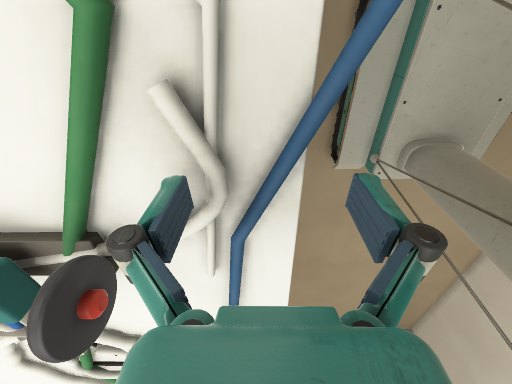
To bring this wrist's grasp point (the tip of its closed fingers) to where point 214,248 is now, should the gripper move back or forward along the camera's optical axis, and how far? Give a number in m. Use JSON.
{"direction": "forward", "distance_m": 0.053}

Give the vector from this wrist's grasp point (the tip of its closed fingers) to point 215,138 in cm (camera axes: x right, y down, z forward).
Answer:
(-3.1, -3.0, -0.7)

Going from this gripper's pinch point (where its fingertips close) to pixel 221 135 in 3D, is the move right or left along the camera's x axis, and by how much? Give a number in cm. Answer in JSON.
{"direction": "left", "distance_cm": 2.9}

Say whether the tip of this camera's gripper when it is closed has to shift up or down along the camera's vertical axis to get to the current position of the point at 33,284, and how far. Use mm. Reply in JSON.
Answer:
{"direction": "down", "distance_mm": 80}

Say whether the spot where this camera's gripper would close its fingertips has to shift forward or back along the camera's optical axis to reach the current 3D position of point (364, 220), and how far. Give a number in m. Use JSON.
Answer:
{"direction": "back", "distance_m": 0.021}

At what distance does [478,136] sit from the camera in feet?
2.22

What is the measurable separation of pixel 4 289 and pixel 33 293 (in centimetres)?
2.5

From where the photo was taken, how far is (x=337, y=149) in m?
0.91

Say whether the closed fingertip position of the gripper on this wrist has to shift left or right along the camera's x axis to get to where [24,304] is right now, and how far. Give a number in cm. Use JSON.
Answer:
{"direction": "left", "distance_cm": 19.7}

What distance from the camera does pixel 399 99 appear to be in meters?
0.62

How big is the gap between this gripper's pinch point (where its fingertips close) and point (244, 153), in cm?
2.9

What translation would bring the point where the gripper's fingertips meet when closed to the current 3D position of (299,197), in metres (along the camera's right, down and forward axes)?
(0.025, 0.005, 0.029)

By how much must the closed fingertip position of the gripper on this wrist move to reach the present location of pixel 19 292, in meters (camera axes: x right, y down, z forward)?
(-0.198, 0.082, 0.042)

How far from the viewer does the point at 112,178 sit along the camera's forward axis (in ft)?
0.52

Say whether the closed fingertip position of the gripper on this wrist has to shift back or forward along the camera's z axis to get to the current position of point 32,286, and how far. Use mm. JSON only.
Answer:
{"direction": "forward", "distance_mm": 52}

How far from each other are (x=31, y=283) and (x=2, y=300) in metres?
0.02

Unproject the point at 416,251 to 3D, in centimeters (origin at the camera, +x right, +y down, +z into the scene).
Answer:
(6.0, 2.2, 8.3)

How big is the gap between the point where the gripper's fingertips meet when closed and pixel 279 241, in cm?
7.5

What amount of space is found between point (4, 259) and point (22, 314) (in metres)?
0.05

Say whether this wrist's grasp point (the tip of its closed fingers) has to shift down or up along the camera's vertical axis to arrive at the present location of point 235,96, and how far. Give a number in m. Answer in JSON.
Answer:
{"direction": "up", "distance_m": 0.052}
